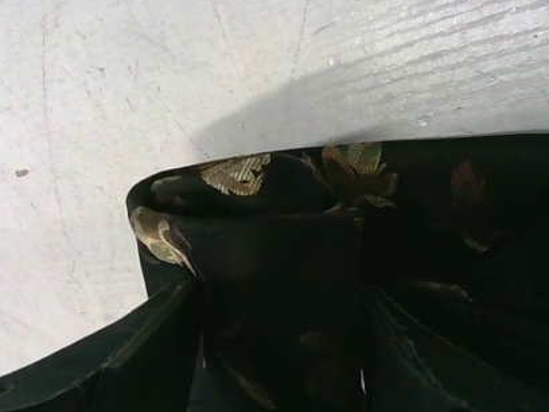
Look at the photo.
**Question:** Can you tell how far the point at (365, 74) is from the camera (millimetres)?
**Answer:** It's 147mm away.

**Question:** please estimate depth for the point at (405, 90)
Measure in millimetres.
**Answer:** Somewhere near 142mm.

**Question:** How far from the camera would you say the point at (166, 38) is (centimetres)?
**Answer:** 18.7cm or so.

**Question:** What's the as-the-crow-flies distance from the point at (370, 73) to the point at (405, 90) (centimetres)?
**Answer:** I get 1.1cm.

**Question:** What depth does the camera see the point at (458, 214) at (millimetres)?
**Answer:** The point at (458, 214) sits about 135mm away.

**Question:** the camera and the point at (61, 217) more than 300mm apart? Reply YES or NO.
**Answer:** NO

